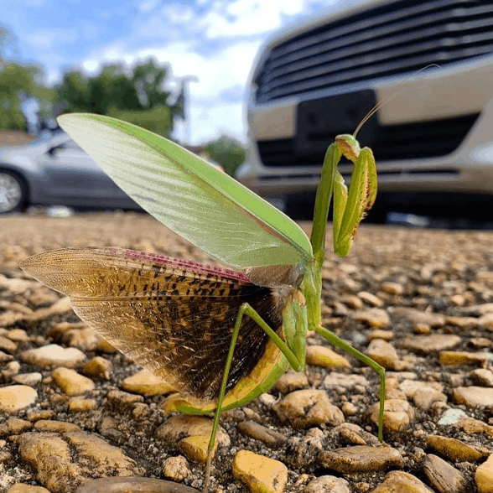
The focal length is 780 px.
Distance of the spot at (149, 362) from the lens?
~14.9 centimetres
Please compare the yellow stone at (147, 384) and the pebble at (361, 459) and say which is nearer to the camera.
The pebble
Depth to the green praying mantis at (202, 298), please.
~14.7 centimetres
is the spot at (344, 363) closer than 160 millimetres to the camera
No
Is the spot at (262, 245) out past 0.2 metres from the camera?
No
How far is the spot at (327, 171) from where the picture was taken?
~13.9 centimetres
